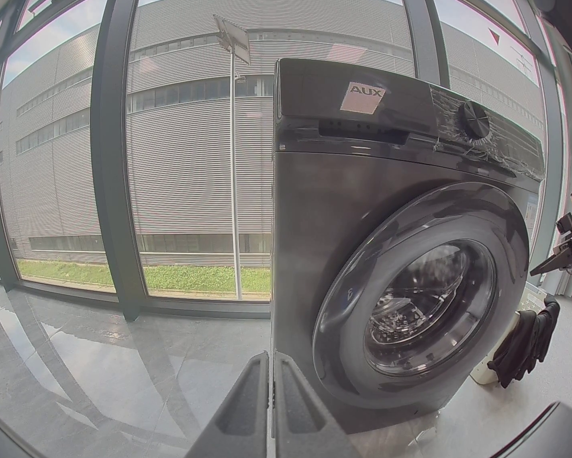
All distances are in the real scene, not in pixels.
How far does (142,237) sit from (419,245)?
110.1 cm

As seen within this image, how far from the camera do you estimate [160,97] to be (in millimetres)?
752

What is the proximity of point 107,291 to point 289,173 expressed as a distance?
4.423ft

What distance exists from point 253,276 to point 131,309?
65.7 centimetres

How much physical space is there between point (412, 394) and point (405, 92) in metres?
0.559

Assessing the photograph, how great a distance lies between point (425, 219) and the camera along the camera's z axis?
0.793 feet

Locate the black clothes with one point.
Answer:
(523, 341)

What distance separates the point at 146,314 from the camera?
35.62 inches

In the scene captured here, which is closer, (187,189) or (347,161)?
(347,161)

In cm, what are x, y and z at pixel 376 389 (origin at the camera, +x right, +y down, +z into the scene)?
(18.7, 31.2, 32.8)

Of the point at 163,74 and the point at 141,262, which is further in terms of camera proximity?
the point at 141,262

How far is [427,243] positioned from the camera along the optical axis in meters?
0.259

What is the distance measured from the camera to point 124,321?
0.820m

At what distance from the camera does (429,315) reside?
45.2 cm

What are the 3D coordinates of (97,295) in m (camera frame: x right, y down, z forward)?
(-1.132, 0.386, 0.919)

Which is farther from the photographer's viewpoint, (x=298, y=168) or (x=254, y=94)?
(x=254, y=94)

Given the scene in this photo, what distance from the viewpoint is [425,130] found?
0.762ft

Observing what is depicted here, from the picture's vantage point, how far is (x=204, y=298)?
3.300 ft
